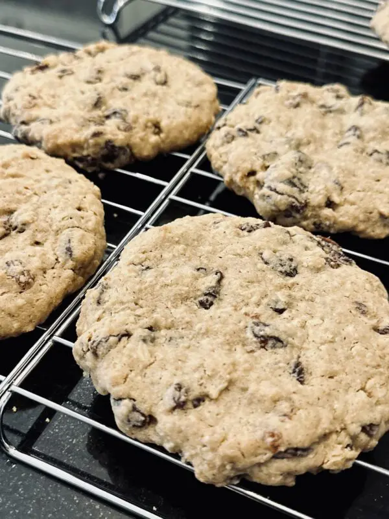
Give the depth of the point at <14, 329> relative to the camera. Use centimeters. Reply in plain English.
Relative to the camera, the point at <14, 329> sits at a depth of 27.1 centimeters.
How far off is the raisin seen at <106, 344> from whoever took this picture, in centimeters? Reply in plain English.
In this image, the depth of the raisin seen at <106, 344> is roughly 25.0 centimeters.
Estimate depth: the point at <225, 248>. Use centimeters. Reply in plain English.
Measured from the camera, the point at <225, 248> is 28.1 centimeters away.
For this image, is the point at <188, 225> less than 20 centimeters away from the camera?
no
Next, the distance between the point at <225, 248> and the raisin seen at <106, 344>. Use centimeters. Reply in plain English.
The point at <225, 248> and the raisin seen at <106, 344> are 5.5 centimeters apart.
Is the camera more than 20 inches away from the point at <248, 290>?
no
